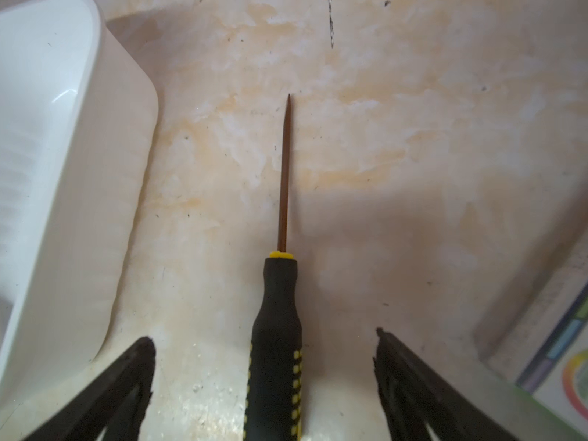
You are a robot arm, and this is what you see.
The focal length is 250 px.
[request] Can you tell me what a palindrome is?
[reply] A palindrome is a word or phrase that reads the same forwards and backwards, such as "level".
[request] After going 2 centimeters forward, am I still short of the screwdriver seen at (277, 298)? Answer yes or no.
[reply] Yes.
[request] In the gripper's frame of reference, is the bin seen at (121, 192) up or down from the jaws' axis, and how much?
[reply] Up: 2.7 centimeters.
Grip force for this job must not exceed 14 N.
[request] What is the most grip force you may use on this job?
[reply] I may use at most 14 N of grip force.
[request] tcp to the bin seen at (121, 192) along the approach axis, how far
[reply] ~9.0 centimeters.
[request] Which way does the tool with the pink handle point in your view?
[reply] Its handle is black and yellow, not pink; it points up.
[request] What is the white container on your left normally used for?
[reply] Holding or storing things
[request] Is it a move to the right to line the TCP up with the bin seen at (121, 192)? Answer yes or no.
[reply] No.
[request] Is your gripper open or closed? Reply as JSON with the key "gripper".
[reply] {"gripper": "open"}
